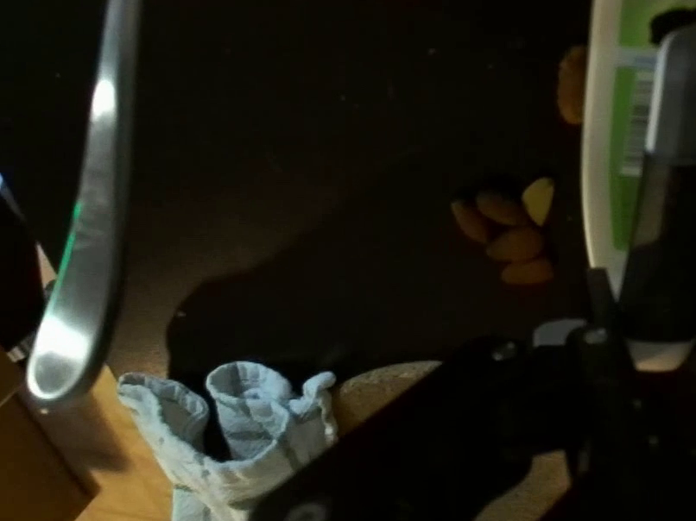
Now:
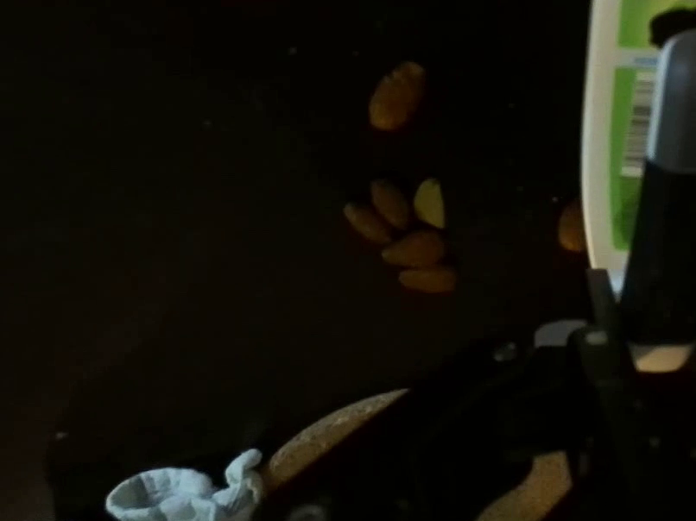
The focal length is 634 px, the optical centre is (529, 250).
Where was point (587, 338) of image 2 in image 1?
on the gripper
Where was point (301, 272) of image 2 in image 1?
[399, 244]
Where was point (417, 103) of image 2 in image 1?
[537, 126]
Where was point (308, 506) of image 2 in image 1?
on the gripper
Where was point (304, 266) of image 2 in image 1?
[402, 239]
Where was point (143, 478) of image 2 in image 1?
[239, 366]
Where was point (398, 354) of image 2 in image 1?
[469, 333]
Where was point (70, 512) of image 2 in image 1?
[180, 373]
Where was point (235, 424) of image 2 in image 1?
[319, 348]
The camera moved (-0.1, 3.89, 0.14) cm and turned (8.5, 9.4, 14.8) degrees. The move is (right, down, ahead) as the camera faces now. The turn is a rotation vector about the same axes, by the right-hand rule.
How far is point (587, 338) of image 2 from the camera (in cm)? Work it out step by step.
Match in image 1: it moves with the camera, so can't triangulate
Depth by eye ~ 12.7 cm
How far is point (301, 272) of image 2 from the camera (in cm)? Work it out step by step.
Match in image 1: (399, 244)
Lens distortion: small
Without the rotation = (399, 244) rotated by (-8.5, -9.4, -14.8) degrees = (300, 390)
Disparity in y = 390 - 272 = 118 px
Pixels from centre = 390 - 250 = 140 px
Depth = (focal length * move down - pixels from centre * move ahead) / disparity = (634 * 3.89 - 140 * 0.14) / 118 = (2466.26 - 19.6) / 118 = 2446.66 / 118 = 20.7 cm
